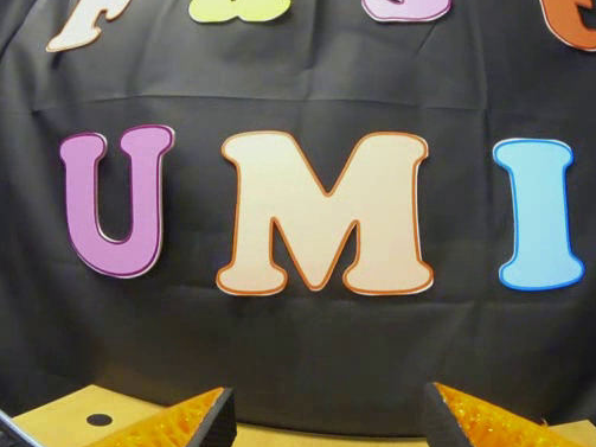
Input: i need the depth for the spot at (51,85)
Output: 73.0 cm
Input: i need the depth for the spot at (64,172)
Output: 69.3 cm
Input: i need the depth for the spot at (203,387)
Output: 65.8 cm
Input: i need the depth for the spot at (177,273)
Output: 64.6 cm
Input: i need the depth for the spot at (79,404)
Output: 63.8 cm
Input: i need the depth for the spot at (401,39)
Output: 65.2 cm
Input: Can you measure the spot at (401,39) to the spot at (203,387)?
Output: 86.4 cm
